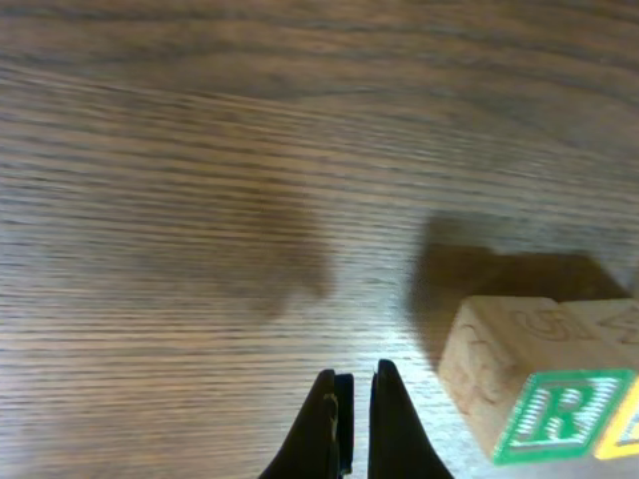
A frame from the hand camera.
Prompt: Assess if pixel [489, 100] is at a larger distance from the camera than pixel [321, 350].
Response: No.

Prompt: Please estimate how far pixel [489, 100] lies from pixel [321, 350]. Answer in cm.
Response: 7.4 cm.

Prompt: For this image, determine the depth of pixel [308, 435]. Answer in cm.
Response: 6.5 cm.

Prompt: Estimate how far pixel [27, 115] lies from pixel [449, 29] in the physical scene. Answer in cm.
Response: 8.1 cm.

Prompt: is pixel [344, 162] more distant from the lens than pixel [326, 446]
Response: Yes.

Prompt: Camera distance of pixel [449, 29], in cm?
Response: 8.6 cm.

